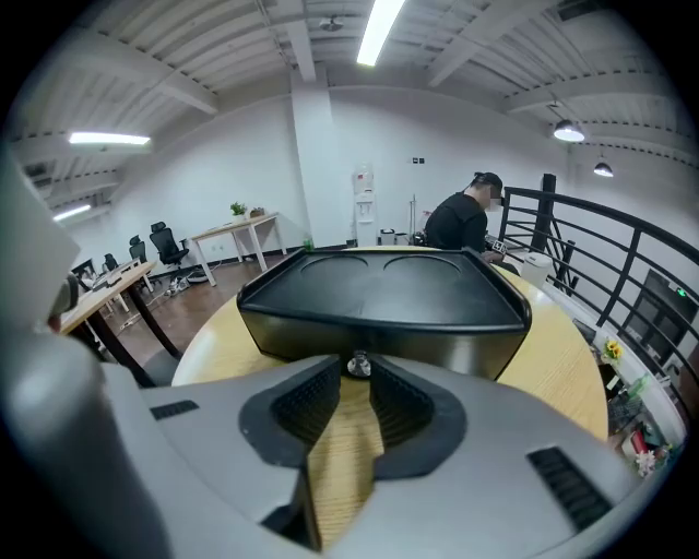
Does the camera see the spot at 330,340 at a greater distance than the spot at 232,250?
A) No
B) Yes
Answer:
A) No
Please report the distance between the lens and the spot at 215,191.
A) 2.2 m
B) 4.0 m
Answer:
A) 2.2 m
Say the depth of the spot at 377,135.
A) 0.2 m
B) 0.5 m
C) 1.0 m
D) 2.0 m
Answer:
D) 2.0 m
